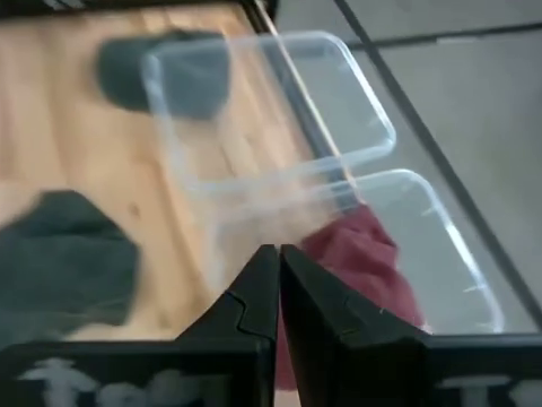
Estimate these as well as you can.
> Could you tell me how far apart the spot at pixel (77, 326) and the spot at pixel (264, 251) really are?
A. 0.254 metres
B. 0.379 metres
B. 0.379 metres
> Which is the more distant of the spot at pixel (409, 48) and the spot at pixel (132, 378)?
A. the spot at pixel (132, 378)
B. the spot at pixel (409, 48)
B. the spot at pixel (409, 48)
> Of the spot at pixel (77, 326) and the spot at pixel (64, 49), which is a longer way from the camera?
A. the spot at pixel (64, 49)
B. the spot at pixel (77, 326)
A. the spot at pixel (64, 49)
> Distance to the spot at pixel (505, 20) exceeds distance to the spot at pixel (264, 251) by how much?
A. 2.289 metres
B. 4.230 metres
A. 2.289 metres
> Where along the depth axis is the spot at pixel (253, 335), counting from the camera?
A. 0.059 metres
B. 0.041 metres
A. 0.059 metres
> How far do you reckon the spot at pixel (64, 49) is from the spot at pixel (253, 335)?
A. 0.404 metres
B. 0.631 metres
B. 0.631 metres
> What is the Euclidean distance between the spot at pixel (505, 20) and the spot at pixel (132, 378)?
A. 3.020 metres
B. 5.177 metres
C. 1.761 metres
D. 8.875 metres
A. 3.020 metres
